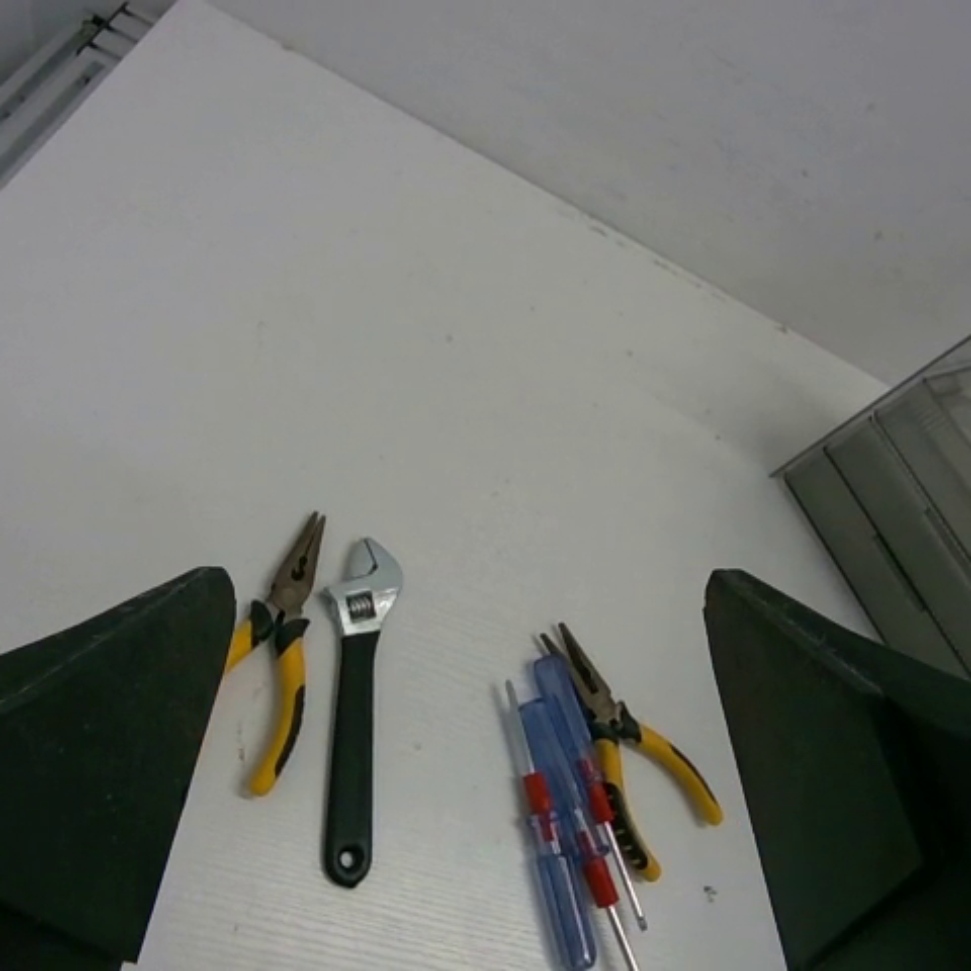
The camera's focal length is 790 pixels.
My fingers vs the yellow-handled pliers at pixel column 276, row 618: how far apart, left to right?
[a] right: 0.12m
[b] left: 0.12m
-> [b]
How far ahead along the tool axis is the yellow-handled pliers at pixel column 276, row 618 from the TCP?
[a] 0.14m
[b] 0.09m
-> [a]
